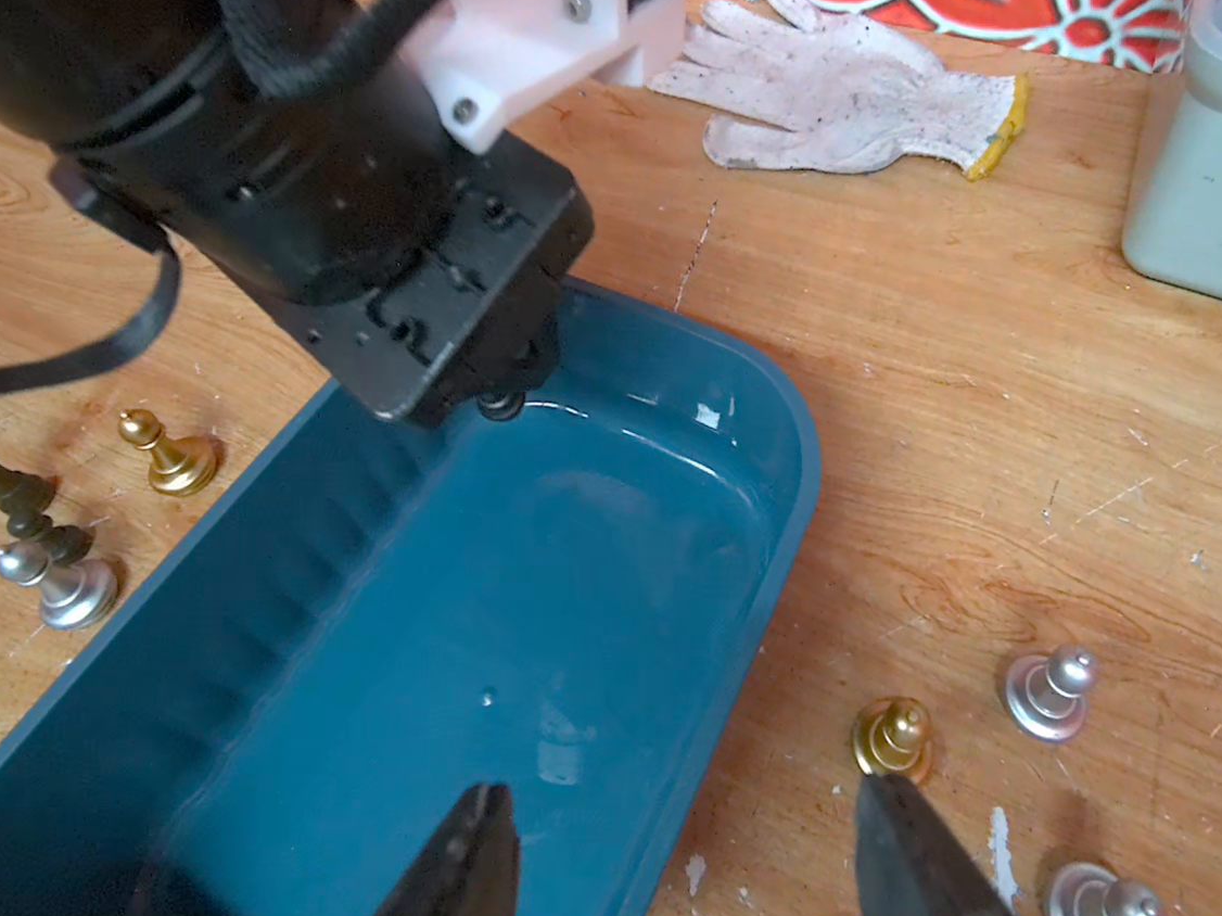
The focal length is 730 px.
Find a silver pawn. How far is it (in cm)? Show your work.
Location: (1044, 682)
Edge pixels: (1006, 678), (1085, 699)
Apparent size = √((1085 − 1006)² + (699 − 678)²) = 82 px
Physical size ≈ 2.6 cm
Distance = focal length × physical size ÷ apparent size = 730 × 2.6 ÷ 82 = 23.1 cm
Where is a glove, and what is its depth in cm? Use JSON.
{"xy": [855, 99], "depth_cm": 41.0}
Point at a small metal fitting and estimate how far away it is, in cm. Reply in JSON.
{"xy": [1102, 908], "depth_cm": 19.5}
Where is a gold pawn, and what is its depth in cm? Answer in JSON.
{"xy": [892, 732], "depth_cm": 20.7}
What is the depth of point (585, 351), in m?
0.291
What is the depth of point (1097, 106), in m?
0.415
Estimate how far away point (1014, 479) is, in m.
0.288
